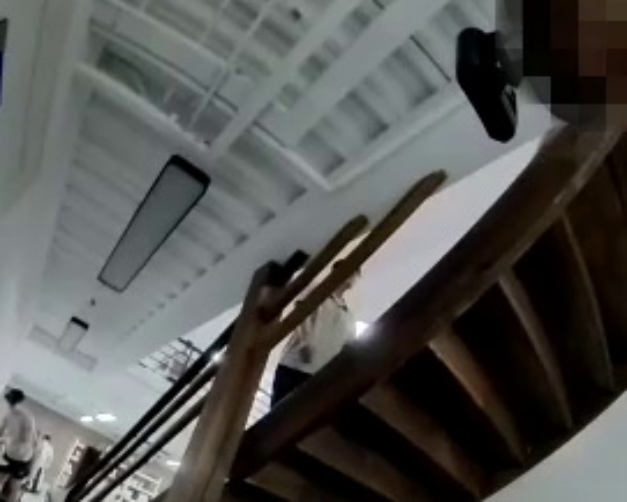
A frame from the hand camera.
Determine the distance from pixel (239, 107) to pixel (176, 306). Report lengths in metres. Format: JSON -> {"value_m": 1.841}
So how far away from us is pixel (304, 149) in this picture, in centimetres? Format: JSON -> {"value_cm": 166.4}
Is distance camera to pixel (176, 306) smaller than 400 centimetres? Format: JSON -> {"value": true}
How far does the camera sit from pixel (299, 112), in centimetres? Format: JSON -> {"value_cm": 126.8}
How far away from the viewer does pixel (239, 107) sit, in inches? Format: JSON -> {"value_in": 50.1}
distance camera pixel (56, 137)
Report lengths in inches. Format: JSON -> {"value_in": 52.7}
